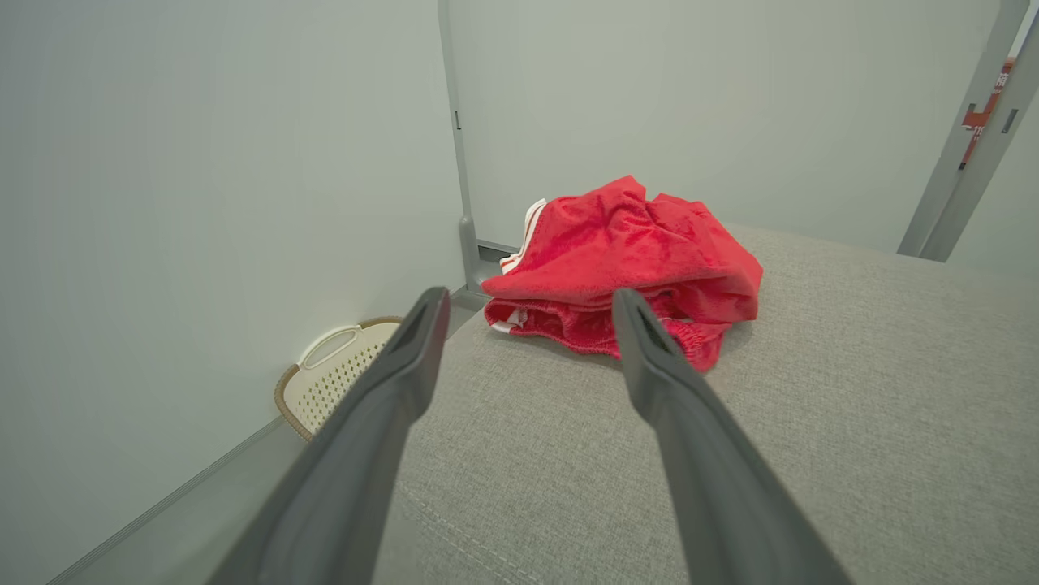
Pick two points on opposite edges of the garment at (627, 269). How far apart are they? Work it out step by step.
Physical size: about 18.4 cm
Edge pixels: (523, 242), (756, 304)
Size in the image = sqrt((756 - 523)^2 + (304 - 242)^2) = 241 px
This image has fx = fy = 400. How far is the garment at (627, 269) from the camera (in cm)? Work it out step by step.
Distance = focal length * physical size / size in the image = 400 * 18.4 / 241 = 30.5 cm
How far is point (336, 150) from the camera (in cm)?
58.1
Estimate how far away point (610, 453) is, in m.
0.248
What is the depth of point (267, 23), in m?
0.462
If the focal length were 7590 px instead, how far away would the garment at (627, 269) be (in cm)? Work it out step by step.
Distance = focal length * physical size / size in the image = 7590 * 18.4 / 241 = 579.5 cm
